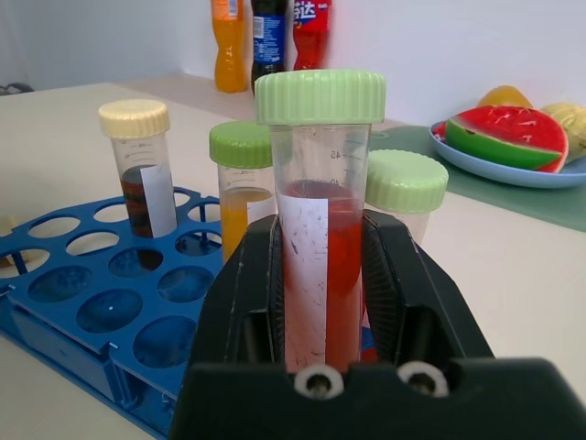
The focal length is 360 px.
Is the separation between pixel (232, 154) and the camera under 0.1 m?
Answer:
Nope
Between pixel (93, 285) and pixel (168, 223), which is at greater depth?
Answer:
pixel (168, 223)
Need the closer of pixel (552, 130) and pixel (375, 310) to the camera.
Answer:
pixel (375, 310)
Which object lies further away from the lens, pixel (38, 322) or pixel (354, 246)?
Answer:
pixel (38, 322)
